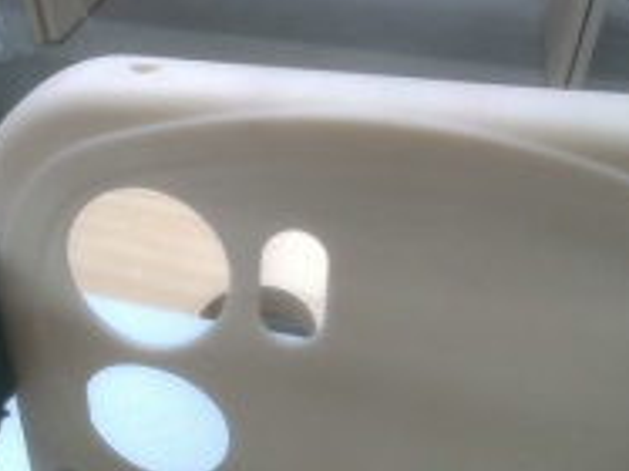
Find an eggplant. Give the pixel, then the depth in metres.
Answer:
not visible
